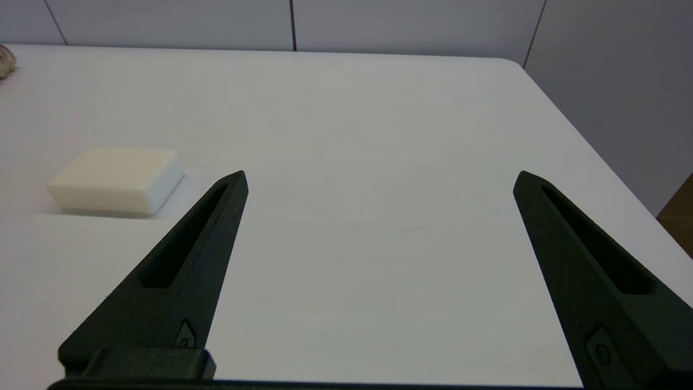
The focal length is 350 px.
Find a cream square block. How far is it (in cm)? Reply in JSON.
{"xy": [115, 179], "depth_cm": 31.3}
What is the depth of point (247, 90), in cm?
49.8
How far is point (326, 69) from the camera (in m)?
0.549
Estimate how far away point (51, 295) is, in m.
0.267
